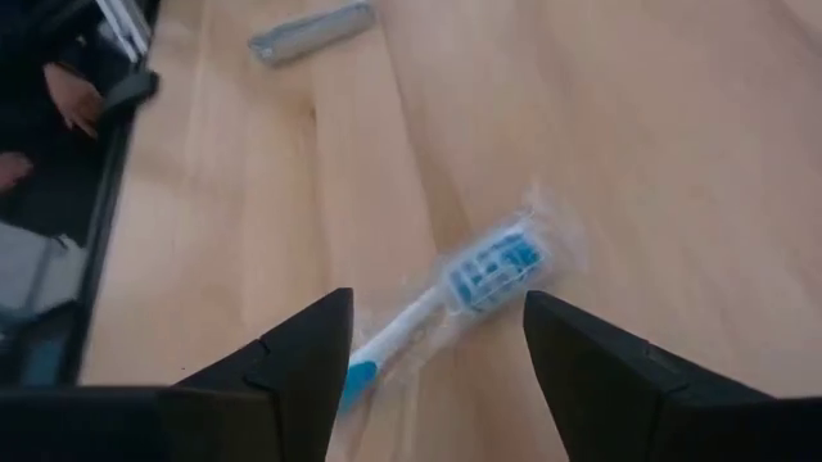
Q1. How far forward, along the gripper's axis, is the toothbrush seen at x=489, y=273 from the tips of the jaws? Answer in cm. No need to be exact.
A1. 2 cm or so.

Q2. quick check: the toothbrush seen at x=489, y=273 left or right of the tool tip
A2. Right, I think.

